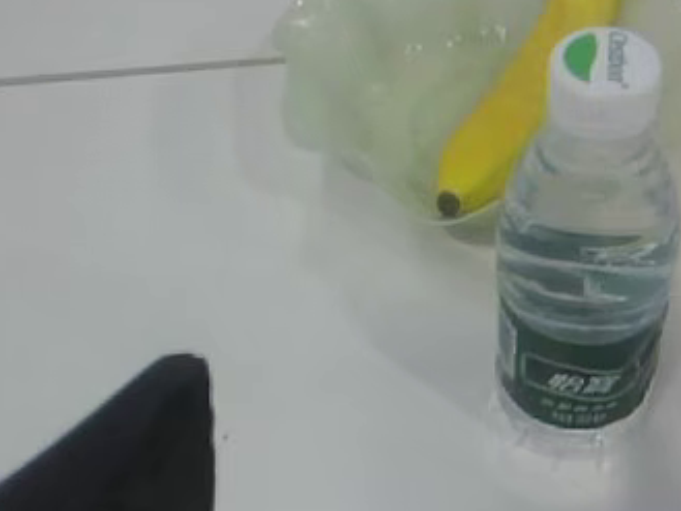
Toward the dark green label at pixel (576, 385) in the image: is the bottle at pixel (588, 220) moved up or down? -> down
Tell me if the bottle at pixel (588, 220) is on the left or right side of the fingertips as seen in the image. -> right
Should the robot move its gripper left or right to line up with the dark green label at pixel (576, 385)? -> right
